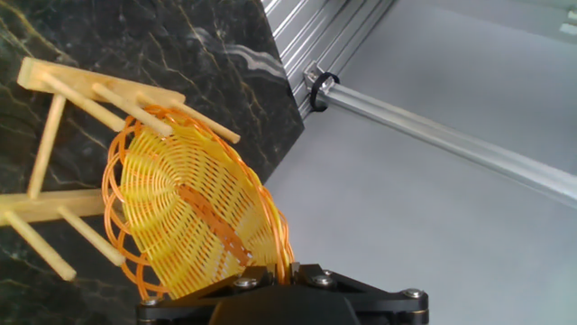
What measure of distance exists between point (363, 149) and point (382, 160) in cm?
4.8

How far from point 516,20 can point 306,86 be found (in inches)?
26.42

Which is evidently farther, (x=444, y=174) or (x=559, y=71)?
(x=559, y=71)

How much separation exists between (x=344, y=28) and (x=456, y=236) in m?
0.422

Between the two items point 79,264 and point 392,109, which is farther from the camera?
point 392,109

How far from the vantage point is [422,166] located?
2.713ft

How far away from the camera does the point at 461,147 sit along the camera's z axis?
552 millimetres

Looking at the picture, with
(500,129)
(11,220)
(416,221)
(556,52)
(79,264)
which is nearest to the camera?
(11,220)

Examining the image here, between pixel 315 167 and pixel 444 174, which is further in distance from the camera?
pixel 315 167

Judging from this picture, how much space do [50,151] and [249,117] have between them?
281 millimetres

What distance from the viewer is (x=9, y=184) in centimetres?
33.2

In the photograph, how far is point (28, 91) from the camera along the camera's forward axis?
314mm

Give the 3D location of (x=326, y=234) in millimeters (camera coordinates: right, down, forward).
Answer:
(70, 147, 796)

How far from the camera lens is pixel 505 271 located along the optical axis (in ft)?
2.309

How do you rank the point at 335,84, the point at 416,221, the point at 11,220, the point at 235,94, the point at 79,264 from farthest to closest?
the point at 416,221 > the point at 335,84 > the point at 235,94 > the point at 79,264 > the point at 11,220

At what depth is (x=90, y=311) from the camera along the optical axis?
0.473 m

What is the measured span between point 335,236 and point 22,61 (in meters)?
0.607

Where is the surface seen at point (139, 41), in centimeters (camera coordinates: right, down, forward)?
(-13.9, -10.7, 37.4)

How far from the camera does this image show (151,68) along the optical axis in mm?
398

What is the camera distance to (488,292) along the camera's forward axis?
693 mm

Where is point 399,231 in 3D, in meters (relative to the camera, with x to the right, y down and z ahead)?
(0.205, 0.137, 0.769)

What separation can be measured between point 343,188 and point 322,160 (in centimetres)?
8.2

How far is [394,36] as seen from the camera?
40.36 inches
